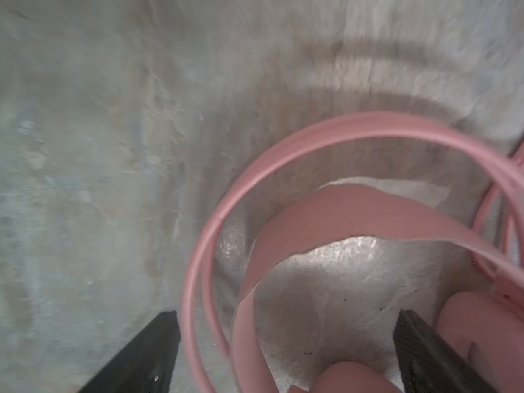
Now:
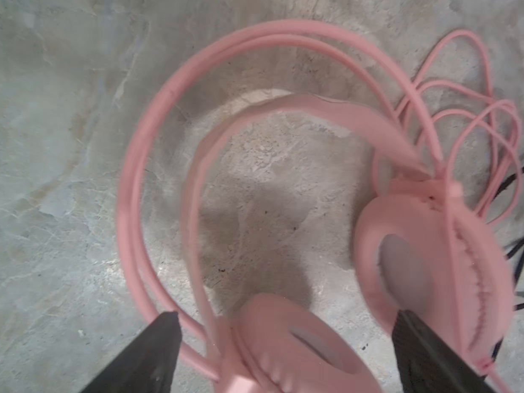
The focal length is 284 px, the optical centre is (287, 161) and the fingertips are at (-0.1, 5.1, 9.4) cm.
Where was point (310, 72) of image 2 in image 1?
[376, 151]
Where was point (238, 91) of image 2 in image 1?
[290, 198]
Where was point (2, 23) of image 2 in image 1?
[68, 205]
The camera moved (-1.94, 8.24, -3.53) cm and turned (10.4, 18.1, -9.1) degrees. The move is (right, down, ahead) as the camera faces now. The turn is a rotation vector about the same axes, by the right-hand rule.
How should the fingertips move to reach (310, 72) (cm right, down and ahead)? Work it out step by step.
Match in image 1: (376, 151)
Lens distortion: small
Corrected for the turn = (376, 151) rotated by (-10.4, -18.1, 9.1) degrees = (281, 209)
Disparity in y = 209 − 72 = 137 px
Pixels from centre = 209 − 161 = 48 px
Depth = (focal length × move down − pixels from centre × move ahead) ÷ disparity = (284 × 8.24 − 48 × (-3.53)) ÷ 137 = (2340.16 − (-169.44)) ÷ 137 = 2509.6 ÷ 137 = 18.3 cm
Right of the camera ≈ 1.5 cm
Down from the camera ≈ -5.4 cm
Offset = (right, down, depth) − fingertips = (1.5, -5.4, 18.3) − (-0.1, 5.1, 9.4) = (1.6, -10.5, 8.9) cm
Between the fingers? no
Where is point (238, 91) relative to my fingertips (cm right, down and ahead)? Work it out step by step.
Match in image 1: (290, 198)
Lens distortion: small
Corrected for the turn = (290, 198) rotated by (-10.4, -18.1, 9.1) degrees = (185, 248)
Disparity in y = 248 − 91 = 157 px
Pixels from centre = 248 − 161 = 87 px
Depth = (focal length × move down − pixels from centre × move ahead) ÷ disparity = (284 × 8.24 − 87 × (-3.53)) ÷ 157 = (2340.16 − (-307.11)) ÷ 157 = 2647.27 ÷ 157 = 16.9 cm
Right of the camera ≈ -2.9 cm
Down from the camera ≈ -3.9 cm
Offset = (right, down, depth) − fingertips = (-2.9, -3.9, 16.9) − (-0.1, 5.1, 9.4) = (-2.8, -9.0, 7.5) cm
Between the fingers? no
